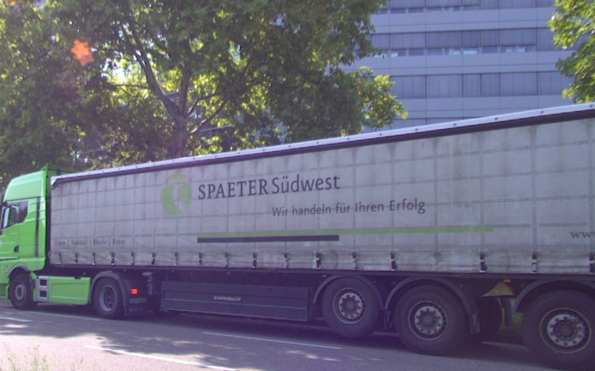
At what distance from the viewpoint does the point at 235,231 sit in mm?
11355

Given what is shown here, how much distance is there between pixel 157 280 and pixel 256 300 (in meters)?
2.78

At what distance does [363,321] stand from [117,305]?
5.82 m

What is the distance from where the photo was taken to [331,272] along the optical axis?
33.7 ft

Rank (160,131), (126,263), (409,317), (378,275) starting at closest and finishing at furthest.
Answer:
1. (378,275)
2. (409,317)
3. (126,263)
4. (160,131)

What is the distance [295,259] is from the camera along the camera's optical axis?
1061 cm

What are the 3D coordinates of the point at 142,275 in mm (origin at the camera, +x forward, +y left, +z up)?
(14746, 3984, -2253)

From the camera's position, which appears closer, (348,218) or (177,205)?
(348,218)

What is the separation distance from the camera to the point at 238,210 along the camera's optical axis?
11354mm

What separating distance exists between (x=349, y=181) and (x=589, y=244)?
11.5 ft

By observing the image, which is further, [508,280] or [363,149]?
[363,149]

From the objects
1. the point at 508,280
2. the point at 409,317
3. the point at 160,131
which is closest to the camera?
the point at 508,280

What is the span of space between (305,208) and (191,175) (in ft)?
9.16

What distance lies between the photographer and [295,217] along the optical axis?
10.7 meters

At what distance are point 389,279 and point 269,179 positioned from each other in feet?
9.04

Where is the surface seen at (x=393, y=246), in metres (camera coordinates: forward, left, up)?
(9.82, -1.49, -0.95)

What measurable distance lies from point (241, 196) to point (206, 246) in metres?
1.25

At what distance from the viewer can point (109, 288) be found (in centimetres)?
1311

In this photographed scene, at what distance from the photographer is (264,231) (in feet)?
36.1

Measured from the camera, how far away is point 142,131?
18437 mm

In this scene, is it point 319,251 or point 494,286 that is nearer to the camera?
point 494,286

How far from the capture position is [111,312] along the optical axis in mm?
12798

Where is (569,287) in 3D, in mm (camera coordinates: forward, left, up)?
(9046, -3719, -1423)
